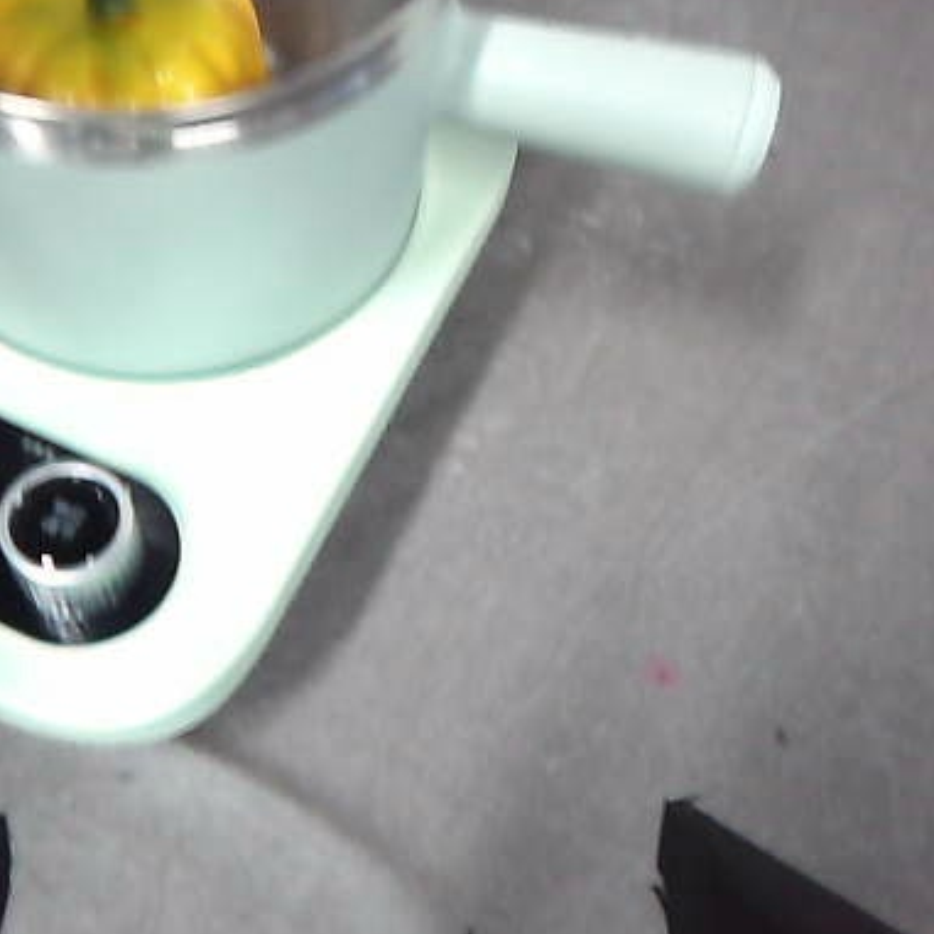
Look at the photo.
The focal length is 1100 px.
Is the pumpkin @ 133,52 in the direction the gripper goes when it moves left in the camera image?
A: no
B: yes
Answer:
B
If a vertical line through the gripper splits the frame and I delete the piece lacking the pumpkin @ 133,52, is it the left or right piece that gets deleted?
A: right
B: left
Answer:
A
